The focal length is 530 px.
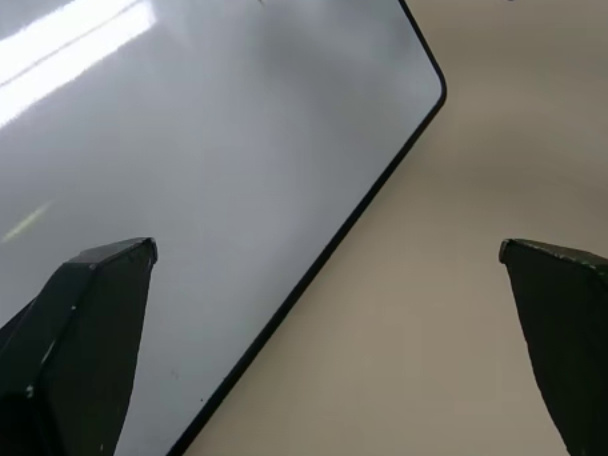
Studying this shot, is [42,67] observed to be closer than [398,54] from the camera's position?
Yes

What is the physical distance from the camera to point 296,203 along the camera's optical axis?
23.5 centimetres

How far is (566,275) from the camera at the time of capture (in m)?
0.083

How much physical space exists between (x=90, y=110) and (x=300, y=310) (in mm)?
109

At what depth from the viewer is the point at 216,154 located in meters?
0.209

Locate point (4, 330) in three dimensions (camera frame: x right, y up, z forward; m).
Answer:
(-0.039, -0.013, 0.067)

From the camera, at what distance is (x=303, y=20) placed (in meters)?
0.253

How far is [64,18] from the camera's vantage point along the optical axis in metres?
0.173

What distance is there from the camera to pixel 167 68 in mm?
198

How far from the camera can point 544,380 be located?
0.090 m

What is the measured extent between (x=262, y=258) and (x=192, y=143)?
0.179 ft

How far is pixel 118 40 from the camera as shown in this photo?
0.610 ft

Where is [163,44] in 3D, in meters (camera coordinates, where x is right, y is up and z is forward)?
(-0.054, 0.071, 0.199)

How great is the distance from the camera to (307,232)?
23.6 centimetres

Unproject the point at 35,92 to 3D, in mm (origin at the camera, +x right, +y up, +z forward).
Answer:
(-86, 44, 164)

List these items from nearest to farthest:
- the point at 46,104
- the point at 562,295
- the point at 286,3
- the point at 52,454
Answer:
the point at 52,454 < the point at 562,295 < the point at 46,104 < the point at 286,3

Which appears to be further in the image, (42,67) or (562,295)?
(42,67)

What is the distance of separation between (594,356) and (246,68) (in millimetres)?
185

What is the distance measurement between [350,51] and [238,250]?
130 millimetres

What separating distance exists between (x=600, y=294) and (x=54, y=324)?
0.073 m

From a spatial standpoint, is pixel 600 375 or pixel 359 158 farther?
pixel 359 158

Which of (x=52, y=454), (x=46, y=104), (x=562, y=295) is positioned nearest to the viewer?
(x=52, y=454)

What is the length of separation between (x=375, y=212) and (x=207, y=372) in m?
0.109
